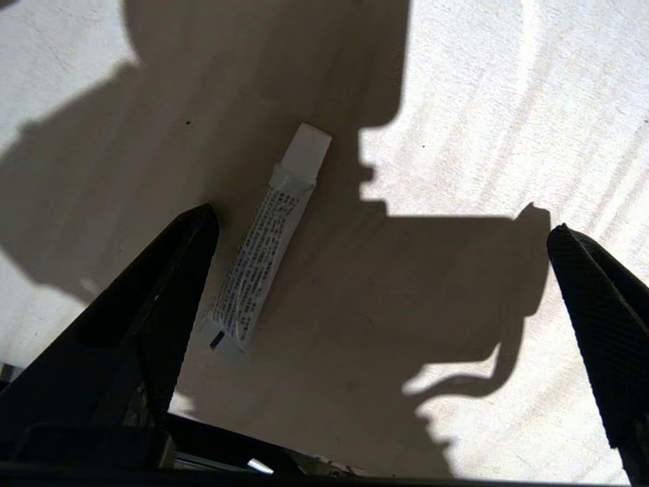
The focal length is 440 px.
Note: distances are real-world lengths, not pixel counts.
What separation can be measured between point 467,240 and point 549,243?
23 millimetres

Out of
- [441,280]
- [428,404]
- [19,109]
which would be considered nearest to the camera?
[19,109]

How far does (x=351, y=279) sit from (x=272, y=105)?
0.056 metres

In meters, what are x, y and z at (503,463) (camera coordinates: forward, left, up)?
(0.172, -0.073, -0.090)

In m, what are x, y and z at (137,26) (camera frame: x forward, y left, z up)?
(0.106, 0.044, 0.052)

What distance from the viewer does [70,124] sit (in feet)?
0.376

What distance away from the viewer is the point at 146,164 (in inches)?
4.69

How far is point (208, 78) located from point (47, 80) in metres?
0.039

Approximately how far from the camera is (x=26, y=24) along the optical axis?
10.5 cm

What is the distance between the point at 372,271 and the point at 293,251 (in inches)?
0.98

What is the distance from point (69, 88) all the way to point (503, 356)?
0.153 meters

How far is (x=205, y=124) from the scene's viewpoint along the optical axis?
0.116 m

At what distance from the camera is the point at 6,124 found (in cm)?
11.4

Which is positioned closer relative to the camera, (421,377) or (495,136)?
(495,136)

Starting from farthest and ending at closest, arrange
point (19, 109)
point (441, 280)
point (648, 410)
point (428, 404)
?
point (428, 404), point (441, 280), point (19, 109), point (648, 410)

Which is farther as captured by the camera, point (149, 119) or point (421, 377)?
point (421, 377)

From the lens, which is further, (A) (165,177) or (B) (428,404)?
(B) (428,404)

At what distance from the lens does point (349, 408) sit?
15.6cm

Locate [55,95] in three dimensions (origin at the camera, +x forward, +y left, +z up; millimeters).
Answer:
(112, 67, 37)

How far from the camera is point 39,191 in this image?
12.1 centimetres

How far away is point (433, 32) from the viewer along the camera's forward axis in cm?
10.9

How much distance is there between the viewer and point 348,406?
156 mm
